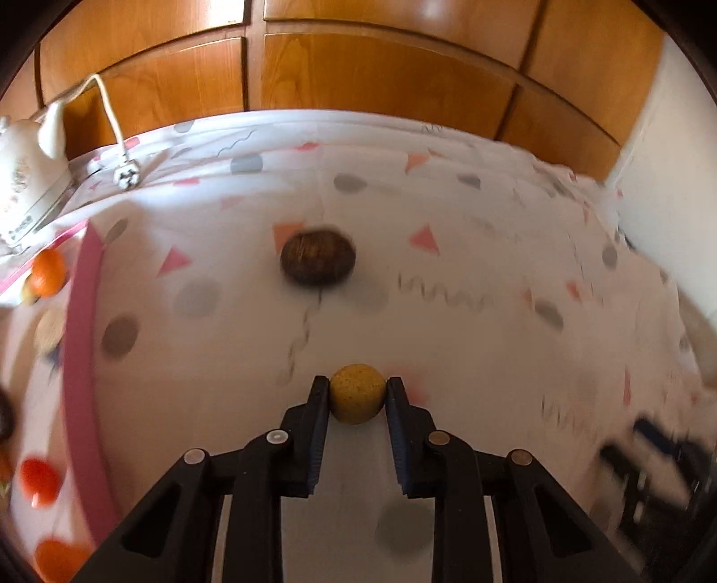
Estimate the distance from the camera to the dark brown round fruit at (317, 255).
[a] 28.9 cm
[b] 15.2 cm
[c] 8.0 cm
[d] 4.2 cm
b

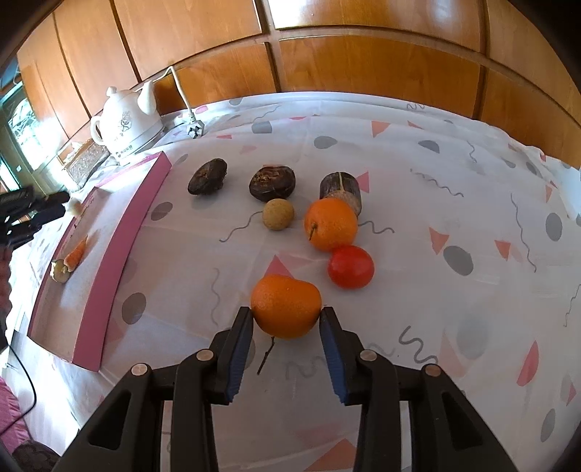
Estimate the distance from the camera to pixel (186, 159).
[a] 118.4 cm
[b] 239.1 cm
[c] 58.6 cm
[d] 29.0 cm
d

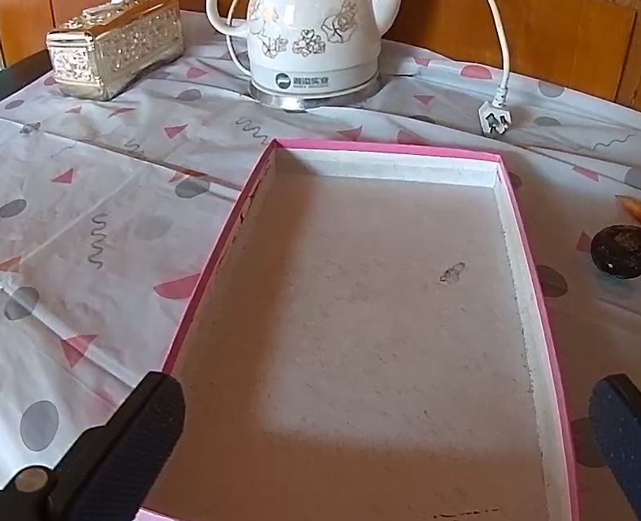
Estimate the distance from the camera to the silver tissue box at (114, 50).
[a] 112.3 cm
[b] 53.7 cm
b

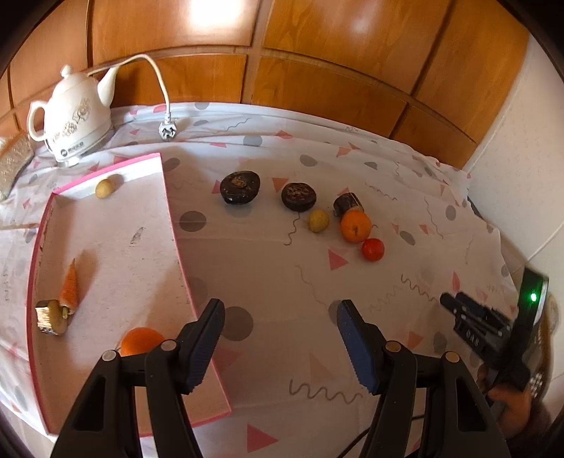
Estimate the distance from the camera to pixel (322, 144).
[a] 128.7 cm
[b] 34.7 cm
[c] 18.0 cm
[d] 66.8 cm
b

